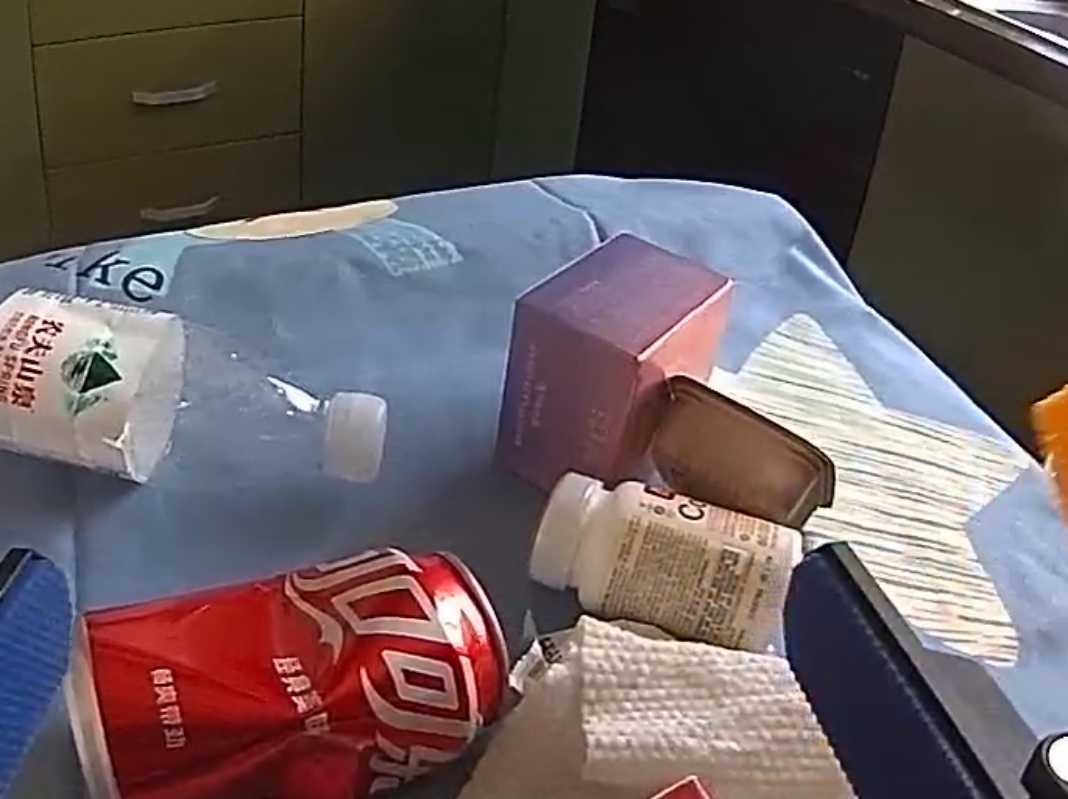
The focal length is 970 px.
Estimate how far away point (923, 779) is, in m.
0.074
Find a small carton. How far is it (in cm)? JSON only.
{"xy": [601, 332], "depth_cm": 32.6}
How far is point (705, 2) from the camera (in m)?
1.267
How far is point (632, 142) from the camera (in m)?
1.495
